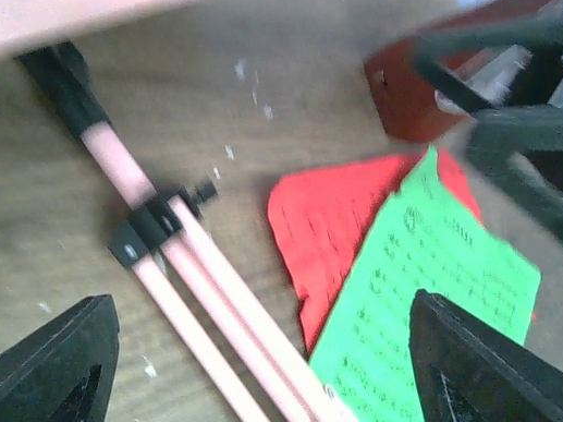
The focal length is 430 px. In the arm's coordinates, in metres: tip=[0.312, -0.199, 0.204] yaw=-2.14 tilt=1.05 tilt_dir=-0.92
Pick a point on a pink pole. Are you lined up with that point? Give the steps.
Pink pole: pixel (146, 269)
Spot straight below the gripper: (92, 372)
Gap right in the image ≈ 0.019 m
Gap up in the image ≈ 0.056 m
Image right, in the arm's axes = (cos(yaw), sin(yaw)) = (cos(-2.14), sin(-2.14)) = (-0.539, -0.842)
Image up, in the arm's axes = (-sin(yaw), cos(yaw)) = (0.842, -0.539)
Move = gap right · image right + gap up · image up = 0.019 · (-0.539, -0.842) + 0.056 · (0.842, -0.539) = (0.037, -0.046) m
Goal = tip + move = (0.312, -0.199) + (0.037, -0.046) = (0.349, -0.245) m
Length of the move = √(0.037² + (-0.046)²) = 0.059 m
Lined up (within 0.02 m)? 0.059 ≥ 0.02, so no
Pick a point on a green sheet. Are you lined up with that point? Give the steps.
Green sheet: pixel (425, 242)
Spot straight below the gripper: (92, 372)
Gap right in the image ≈ 0.296 m
Gap up in the image ≈ 0.125 m
Image right, in the arm's axes = (cos(yaw), sin(yaw)) = (cos(-2.14), sin(-2.14)) = (-0.539, -0.842)
Image up, in the arm's axes = (-sin(yaw), cos(yaw)) = (0.842, -0.539)
Move = gap right · image right + gap up · image up = 0.296 · (-0.539, -0.842) + 0.125 · (0.842, -0.539) = (-0.054, -0.317) m
Goal = tip + move = (0.312, -0.199) + (-0.054, -0.317) = (0.258, -0.516) m
Length of the move = √((-0.054)² + (-0.317)²) = 0.322 m
Lined up (within 0.02 m)? 0.322 ≥ 0.02, so no
